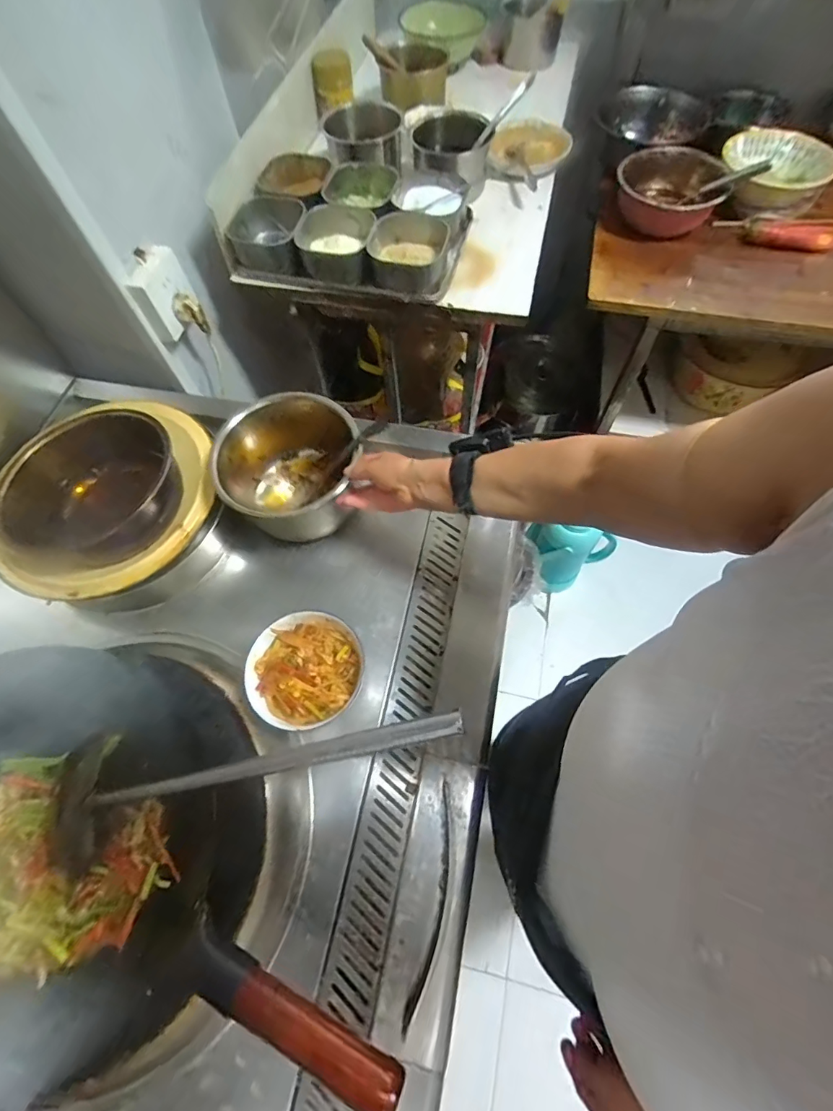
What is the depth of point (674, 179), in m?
0.863
